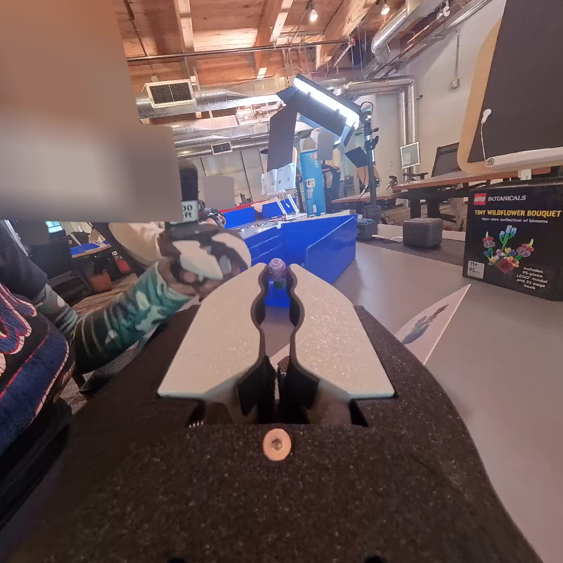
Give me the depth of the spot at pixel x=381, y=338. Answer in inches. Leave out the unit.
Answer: 3.2
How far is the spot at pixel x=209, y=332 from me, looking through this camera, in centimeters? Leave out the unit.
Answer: 8.3
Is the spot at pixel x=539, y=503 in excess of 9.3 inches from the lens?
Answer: no
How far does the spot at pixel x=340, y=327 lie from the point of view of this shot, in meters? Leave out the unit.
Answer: 0.085
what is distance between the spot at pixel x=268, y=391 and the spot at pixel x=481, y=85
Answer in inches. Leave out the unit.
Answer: 23.0
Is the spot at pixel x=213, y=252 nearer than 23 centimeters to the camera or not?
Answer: no
